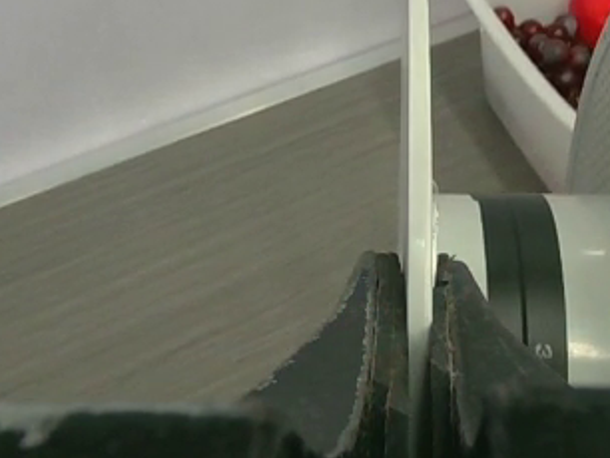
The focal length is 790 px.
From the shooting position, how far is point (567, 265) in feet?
0.540

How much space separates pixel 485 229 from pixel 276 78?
0.569 m

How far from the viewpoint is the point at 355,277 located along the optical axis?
13.2cm

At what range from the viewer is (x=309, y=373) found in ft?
0.299

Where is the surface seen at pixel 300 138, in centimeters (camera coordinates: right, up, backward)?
(-0.3, 7.8, -67.3)

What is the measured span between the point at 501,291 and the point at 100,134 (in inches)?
23.29

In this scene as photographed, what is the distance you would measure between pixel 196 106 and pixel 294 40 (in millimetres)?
104

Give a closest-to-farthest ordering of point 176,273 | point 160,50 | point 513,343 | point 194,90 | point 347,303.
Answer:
point 513,343 < point 347,303 < point 176,273 < point 160,50 < point 194,90

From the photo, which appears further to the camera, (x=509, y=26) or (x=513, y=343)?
(x=509, y=26)

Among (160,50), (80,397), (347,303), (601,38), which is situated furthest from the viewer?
(160,50)

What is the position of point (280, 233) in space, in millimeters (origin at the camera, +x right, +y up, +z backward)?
(-18, -3, -624)

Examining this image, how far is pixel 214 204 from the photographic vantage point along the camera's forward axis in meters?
0.650

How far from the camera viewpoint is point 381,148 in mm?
654

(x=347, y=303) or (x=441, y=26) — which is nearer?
(x=347, y=303)

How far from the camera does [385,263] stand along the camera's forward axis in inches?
5.43

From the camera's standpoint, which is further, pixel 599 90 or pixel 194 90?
pixel 194 90

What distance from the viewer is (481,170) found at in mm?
626

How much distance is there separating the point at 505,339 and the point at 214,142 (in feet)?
1.977

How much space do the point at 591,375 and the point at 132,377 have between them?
0.463m

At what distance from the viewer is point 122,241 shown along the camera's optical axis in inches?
25.33

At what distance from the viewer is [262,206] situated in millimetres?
641

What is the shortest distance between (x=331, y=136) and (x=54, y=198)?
0.231 metres

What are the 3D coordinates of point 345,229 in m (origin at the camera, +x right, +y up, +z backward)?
(0.033, 0.000, -0.617)
